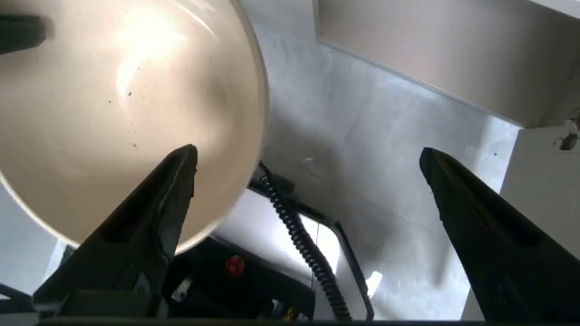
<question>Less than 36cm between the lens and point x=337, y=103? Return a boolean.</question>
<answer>False</answer>
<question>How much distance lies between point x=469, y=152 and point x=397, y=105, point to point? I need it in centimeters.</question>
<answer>18.9cm</answer>
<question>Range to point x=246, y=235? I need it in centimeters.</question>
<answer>46.8cm</answer>
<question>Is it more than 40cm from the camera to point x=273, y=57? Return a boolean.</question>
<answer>True</answer>
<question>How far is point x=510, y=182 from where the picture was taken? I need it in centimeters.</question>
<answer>49.7cm</answer>
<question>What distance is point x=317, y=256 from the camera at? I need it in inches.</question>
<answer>17.1in</answer>
